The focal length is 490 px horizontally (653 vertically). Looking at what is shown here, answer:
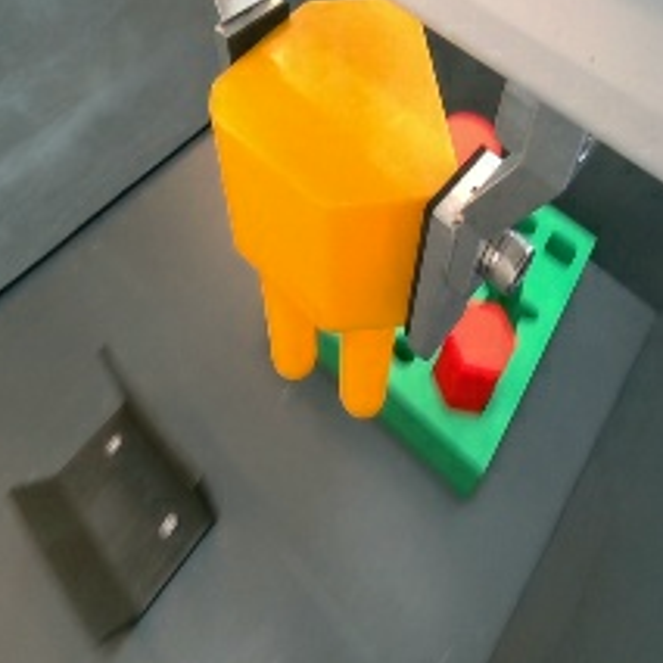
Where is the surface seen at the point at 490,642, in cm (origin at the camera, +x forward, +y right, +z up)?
(37.2, 12.1, -17.8)

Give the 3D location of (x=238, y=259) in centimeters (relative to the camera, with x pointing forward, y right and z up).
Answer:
(51.1, -9.9, 5.7)

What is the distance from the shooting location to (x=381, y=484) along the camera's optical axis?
16.52 inches

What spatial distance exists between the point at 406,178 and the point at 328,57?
43 millimetres

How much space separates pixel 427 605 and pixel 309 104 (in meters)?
0.335

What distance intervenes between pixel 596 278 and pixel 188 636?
1.547 feet

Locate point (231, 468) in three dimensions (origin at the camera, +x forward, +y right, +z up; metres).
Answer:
(0.419, -0.086, -0.089)

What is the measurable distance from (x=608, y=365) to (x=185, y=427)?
1.329ft

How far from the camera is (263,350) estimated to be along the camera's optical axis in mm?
468

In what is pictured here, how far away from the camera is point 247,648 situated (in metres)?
0.363

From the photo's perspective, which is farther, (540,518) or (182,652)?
(540,518)

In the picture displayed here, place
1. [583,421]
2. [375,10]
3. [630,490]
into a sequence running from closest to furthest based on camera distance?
[375,10] < [630,490] < [583,421]

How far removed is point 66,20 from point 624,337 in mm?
627

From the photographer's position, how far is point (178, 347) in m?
0.465

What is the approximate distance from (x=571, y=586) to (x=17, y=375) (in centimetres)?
49.2

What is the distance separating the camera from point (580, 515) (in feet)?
1.315

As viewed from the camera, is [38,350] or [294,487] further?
[38,350]

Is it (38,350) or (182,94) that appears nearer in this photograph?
(38,350)

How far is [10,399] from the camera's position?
0.434m

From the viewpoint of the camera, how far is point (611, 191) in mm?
491

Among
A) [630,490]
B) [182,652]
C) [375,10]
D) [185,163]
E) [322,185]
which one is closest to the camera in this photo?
[322,185]

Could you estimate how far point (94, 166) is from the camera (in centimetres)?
52.0

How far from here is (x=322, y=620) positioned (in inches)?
14.70
